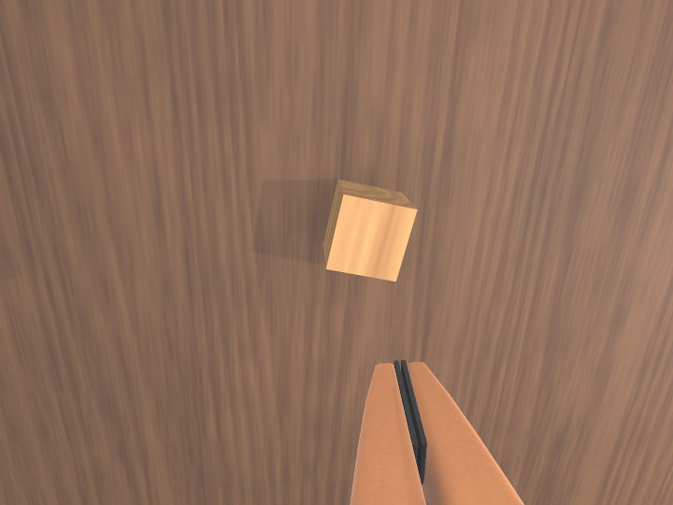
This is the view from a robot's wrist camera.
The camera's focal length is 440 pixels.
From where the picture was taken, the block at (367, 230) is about 186 mm away.
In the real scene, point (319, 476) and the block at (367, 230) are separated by 177 mm, point to point.
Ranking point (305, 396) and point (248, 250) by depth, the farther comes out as point (305, 396).
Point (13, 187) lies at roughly 200 mm from the camera.
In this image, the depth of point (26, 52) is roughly 181 mm.
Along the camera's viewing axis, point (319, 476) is 276 mm out.
